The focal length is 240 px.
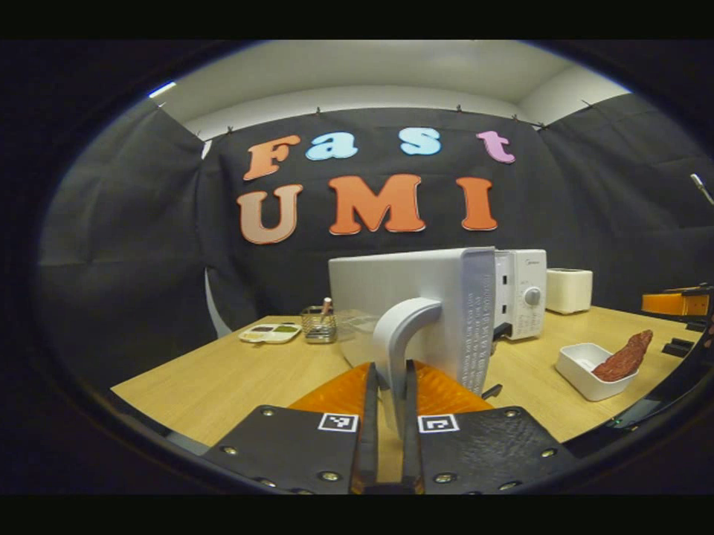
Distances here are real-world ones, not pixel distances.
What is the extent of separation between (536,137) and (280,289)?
154.0 centimetres

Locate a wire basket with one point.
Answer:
(318,325)

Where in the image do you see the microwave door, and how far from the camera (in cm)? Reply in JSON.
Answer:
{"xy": [393, 282], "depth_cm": 16.9}

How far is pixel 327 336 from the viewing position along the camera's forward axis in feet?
1.921

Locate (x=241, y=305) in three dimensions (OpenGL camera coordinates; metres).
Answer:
(-0.572, -0.203, -1.058)

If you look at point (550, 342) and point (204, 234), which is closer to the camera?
point (550, 342)

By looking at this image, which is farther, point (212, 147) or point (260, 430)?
point (212, 147)

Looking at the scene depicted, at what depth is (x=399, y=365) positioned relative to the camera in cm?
11.4

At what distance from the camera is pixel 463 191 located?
83.3cm

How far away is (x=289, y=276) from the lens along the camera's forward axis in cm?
98.0

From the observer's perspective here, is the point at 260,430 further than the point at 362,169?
No

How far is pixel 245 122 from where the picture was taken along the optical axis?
1.149 metres

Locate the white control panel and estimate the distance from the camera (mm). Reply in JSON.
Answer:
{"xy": [526, 298], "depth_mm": 367}

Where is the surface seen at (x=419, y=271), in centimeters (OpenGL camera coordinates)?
(3.7, -0.3, -13.6)

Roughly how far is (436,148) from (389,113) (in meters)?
0.349

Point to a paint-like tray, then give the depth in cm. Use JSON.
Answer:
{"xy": [270, 333], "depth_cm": 64.2}

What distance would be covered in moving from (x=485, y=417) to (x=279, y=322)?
2.761 feet

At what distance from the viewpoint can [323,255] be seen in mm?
950

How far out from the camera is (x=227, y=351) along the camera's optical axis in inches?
19.66

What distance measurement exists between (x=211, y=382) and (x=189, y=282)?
0.793m

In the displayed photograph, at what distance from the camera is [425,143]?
890 mm
